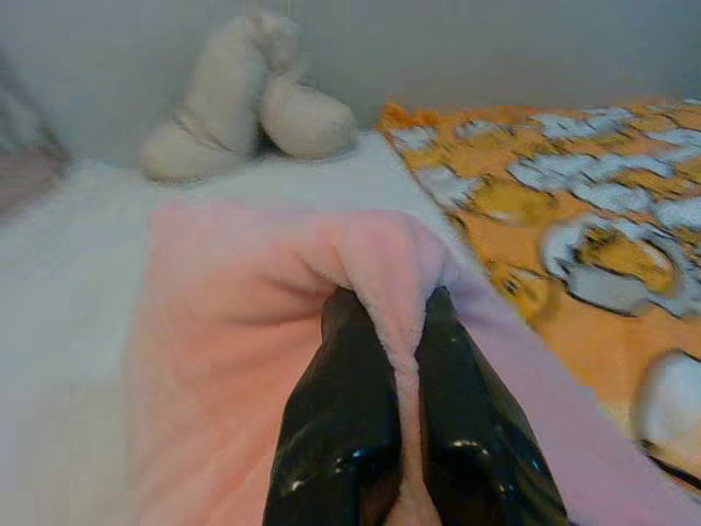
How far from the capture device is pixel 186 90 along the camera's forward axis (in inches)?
36.87

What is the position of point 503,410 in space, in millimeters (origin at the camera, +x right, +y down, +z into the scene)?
(21, 20, 62)

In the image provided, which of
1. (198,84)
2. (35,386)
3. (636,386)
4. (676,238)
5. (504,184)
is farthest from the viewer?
(198,84)

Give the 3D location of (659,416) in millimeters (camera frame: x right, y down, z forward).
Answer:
(220, 110, 318)

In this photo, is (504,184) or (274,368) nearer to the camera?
(274,368)

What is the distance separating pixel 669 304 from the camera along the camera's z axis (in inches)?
16.67

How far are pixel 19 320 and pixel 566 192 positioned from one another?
0.749m

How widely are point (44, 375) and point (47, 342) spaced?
59 mm

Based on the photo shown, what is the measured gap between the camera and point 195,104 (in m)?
0.901

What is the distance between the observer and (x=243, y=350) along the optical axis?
12.2cm

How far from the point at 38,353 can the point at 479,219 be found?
552 mm

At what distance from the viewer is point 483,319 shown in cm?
12.3

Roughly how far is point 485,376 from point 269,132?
949 millimetres

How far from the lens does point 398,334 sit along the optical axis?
6.9cm

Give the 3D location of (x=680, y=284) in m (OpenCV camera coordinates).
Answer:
(0.331, 0.021, 0.447)

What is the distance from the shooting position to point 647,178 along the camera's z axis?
68.7 centimetres

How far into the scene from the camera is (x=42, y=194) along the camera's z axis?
91.4 centimetres

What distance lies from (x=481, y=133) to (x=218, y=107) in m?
0.548

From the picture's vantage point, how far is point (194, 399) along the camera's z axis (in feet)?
0.415

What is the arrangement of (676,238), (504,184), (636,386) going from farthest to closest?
1. (504,184)
2. (676,238)
3. (636,386)

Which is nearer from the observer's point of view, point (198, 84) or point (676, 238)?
point (676, 238)

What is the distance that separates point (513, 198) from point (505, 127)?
36.7cm

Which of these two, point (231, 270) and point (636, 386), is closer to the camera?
point (231, 270)
